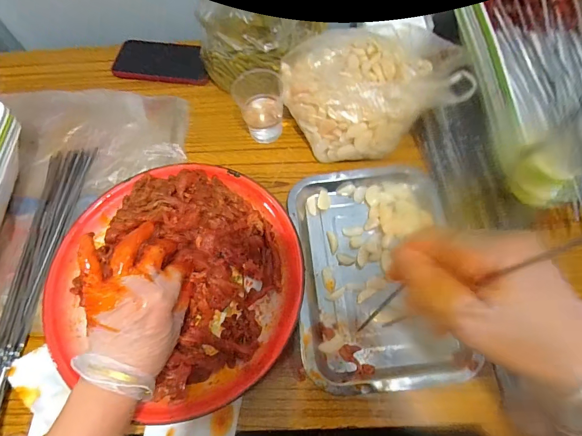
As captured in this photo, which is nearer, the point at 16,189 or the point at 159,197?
the point at 159,197

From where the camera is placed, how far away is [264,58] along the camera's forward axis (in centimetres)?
47.8

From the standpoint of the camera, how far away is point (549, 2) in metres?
0.460

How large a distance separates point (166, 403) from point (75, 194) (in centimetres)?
30.4

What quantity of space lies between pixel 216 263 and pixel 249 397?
0.149 metres

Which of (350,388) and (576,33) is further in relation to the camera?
(576,33)

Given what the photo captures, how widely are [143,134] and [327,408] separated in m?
0.431

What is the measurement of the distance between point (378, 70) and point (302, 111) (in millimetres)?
133

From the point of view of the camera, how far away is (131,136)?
1.589 ft

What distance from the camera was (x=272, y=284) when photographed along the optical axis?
39.6cm

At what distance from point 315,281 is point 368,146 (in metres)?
0.188

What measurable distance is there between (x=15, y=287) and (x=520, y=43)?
74.3 centimetres

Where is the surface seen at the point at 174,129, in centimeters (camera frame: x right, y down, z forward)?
(-17.3, -13.1, 49.9)

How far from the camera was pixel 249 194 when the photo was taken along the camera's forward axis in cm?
43.5

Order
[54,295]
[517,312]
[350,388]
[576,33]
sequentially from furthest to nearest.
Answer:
[576,33], [54,295], [350,388], [517,312]

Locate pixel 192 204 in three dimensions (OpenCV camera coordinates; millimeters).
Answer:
(-110, -15, 376)

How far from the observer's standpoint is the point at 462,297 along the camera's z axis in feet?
0.617

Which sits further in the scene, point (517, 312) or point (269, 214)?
point (269, 214)

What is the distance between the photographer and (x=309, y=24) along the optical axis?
485 millimetres

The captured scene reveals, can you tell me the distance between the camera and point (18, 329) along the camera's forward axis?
1.290 ft

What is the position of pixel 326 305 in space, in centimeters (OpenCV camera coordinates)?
(4.1, 10.2, 38.9)

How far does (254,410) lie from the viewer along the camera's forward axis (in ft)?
1.169

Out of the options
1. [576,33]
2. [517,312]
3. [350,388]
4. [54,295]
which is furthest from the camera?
[576,33]
